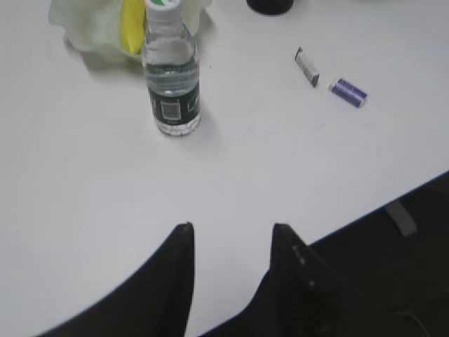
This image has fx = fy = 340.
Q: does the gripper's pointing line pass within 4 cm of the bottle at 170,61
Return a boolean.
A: false
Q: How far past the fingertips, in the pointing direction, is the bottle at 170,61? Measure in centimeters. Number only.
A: 24
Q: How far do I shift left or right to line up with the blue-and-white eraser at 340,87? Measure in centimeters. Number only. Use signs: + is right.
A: 15
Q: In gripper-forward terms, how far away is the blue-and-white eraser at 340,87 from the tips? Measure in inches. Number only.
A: 15
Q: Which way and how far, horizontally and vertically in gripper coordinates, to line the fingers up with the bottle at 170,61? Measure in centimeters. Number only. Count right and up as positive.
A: -6, 4
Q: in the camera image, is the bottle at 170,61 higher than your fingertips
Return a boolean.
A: true
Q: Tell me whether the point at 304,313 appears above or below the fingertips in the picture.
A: below
